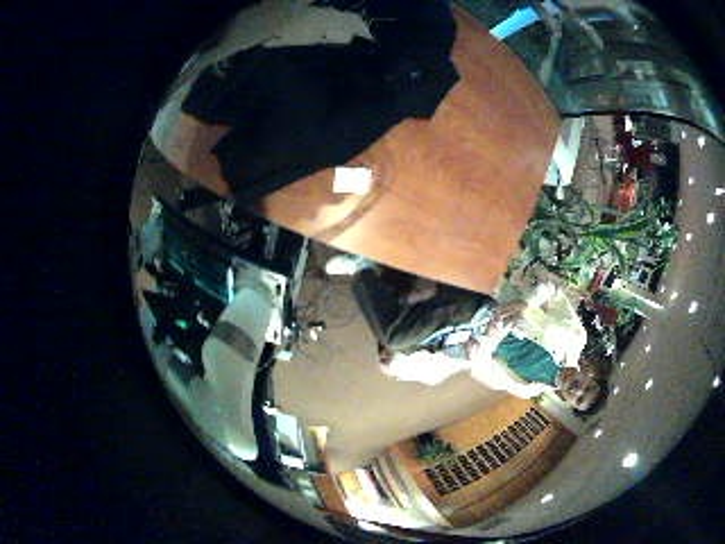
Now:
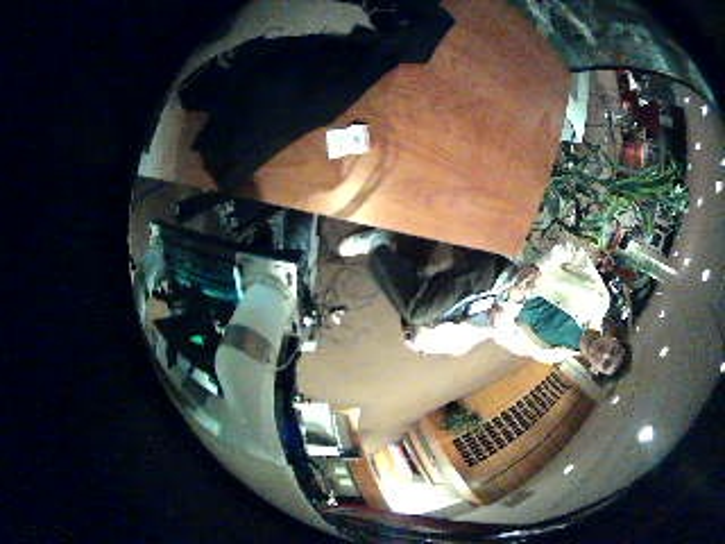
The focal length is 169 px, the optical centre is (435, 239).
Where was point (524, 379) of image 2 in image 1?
[503, 414]
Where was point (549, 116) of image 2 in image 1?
[532, 166]
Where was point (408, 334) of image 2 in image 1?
[384, 358]
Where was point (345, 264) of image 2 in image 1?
[329, 282]
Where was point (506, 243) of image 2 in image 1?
[482, 281]
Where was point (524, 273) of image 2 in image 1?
[501, 310]
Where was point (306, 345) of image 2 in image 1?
[283, 355]
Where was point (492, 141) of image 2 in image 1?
[474, 190]
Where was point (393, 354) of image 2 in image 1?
[366, 377]
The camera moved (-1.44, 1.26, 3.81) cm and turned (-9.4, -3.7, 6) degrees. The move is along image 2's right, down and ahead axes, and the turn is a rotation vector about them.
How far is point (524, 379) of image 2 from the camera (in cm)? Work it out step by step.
Match in image 1: (503, 414)
Lens distortion: too large to triangulate
Depth ~ 317.3 cm
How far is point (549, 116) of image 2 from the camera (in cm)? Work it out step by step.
Match in image 1: (532, 166)
Lens distortion: too large to triangulate
Depth ~ 29.5 cm
